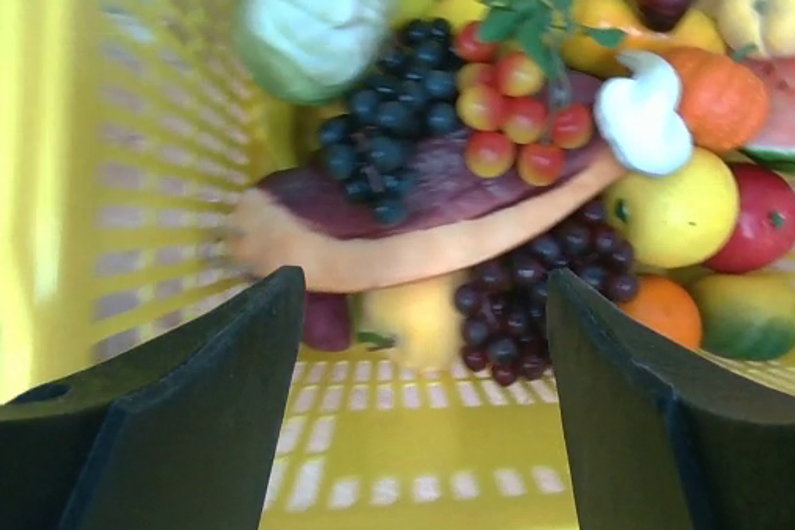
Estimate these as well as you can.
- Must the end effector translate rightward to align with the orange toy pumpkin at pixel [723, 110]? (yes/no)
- Yes.
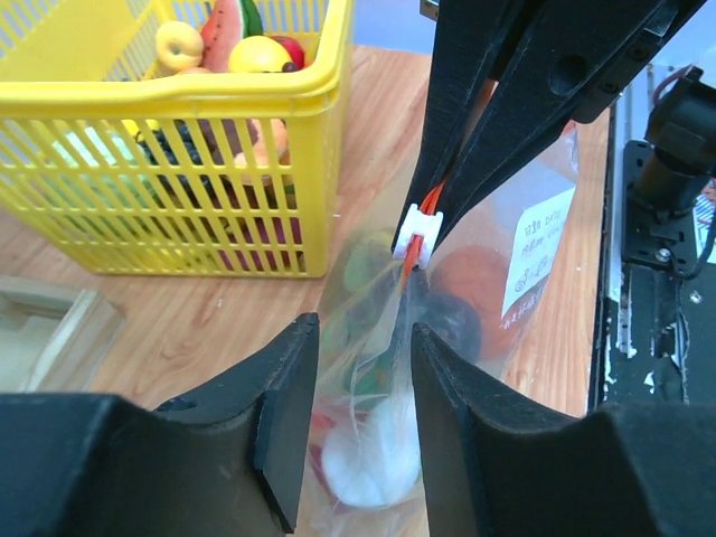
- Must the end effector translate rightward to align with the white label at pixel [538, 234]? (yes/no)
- Yes.
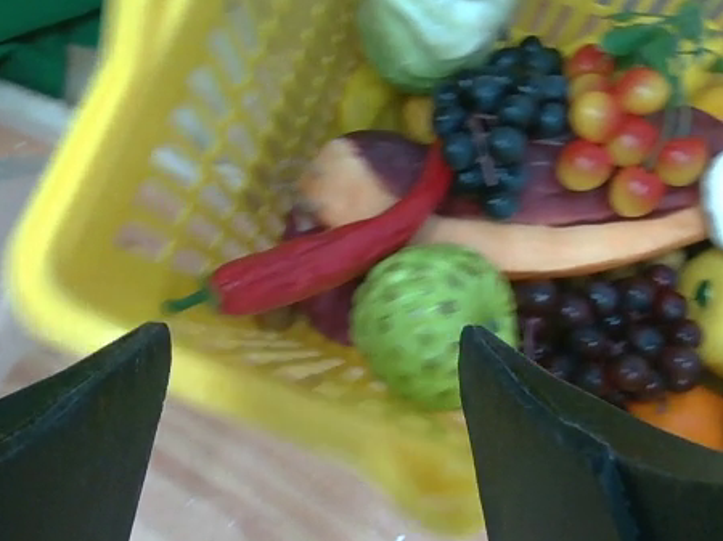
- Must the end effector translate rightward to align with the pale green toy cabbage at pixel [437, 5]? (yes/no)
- Yes.
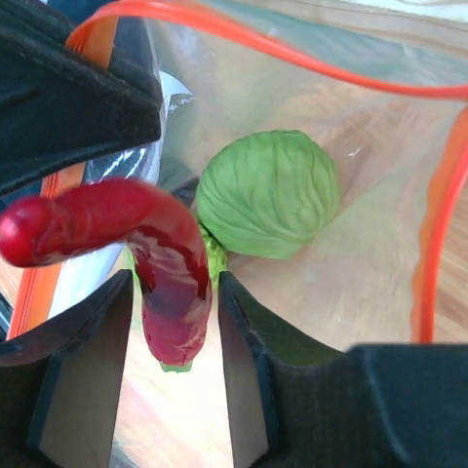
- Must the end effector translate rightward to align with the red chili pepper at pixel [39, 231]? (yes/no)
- No.
